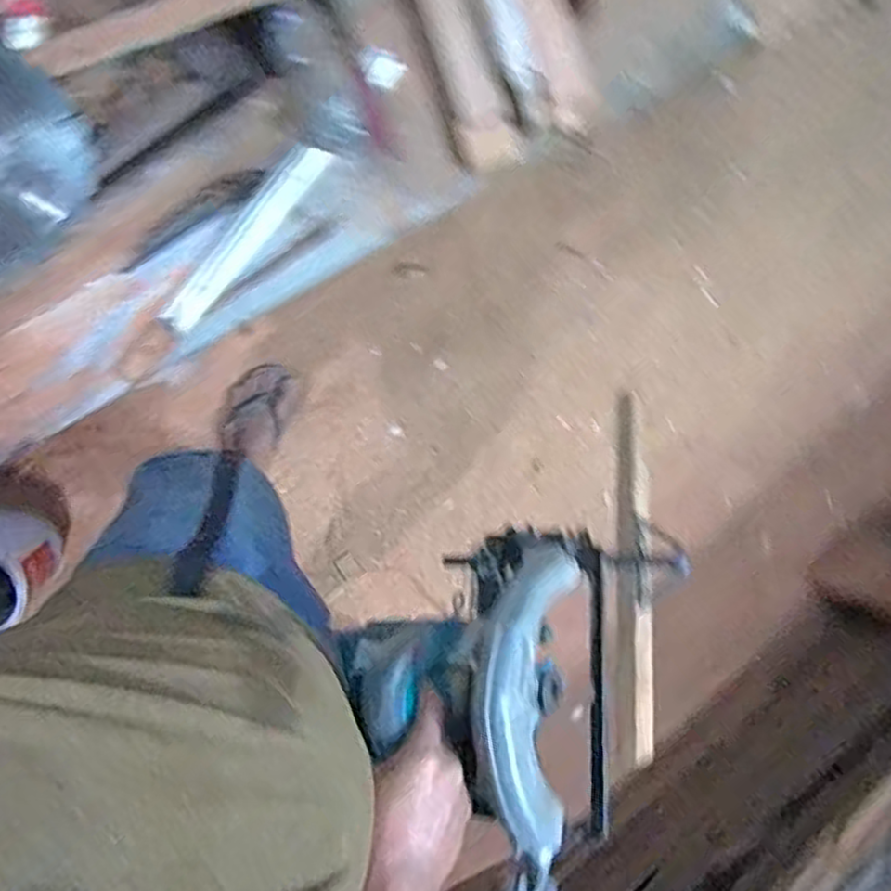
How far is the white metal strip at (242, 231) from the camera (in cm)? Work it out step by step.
Edge pixels: (318, 148), (170, 329)
Actual size ≈ 26.8 cm
Size in the image = sqrt((318 - 170)^2 + (329 - 148)^2) = 234 px
Focal length ≈ 720 px
Distance = focal length * actual size / size in the image = 720 * 26.8 / 234 = 82.5 cm
